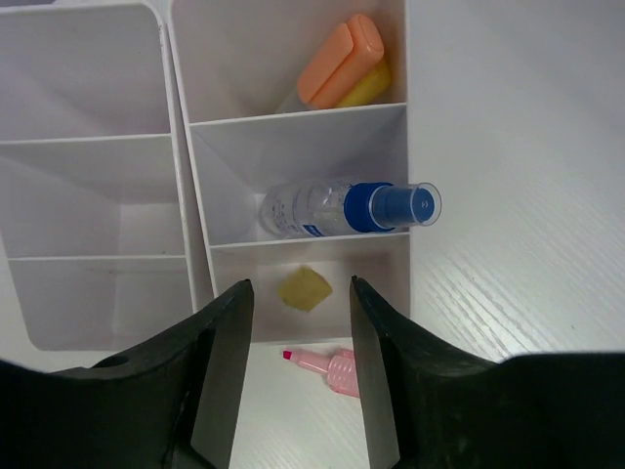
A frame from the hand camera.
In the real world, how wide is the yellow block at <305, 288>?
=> Approx. 2.8 centimeters
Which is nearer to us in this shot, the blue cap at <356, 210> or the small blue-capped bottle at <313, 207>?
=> The blue cap
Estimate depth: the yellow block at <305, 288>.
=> Approx. 25.4 centimeters
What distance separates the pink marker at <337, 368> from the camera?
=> Approx. 23.9 centimeters
